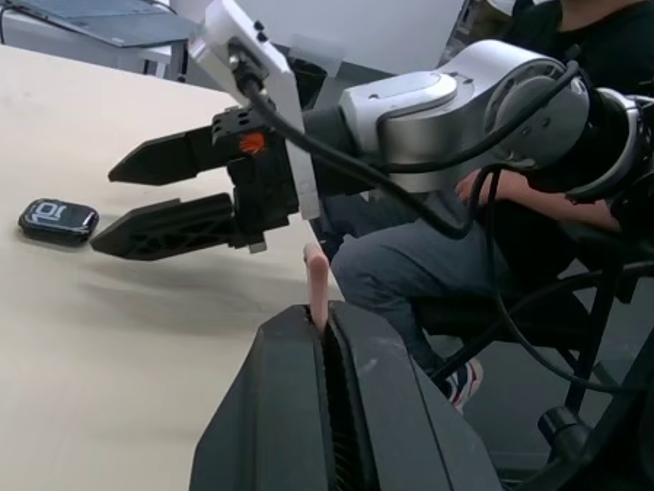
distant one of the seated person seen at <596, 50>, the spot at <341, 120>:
The seated person seen at <596, 50>
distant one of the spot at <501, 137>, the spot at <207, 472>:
The spot at <501, 137>
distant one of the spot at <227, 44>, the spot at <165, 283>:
The spot at <165, 283>
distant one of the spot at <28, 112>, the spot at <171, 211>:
The spot at <28, 112>
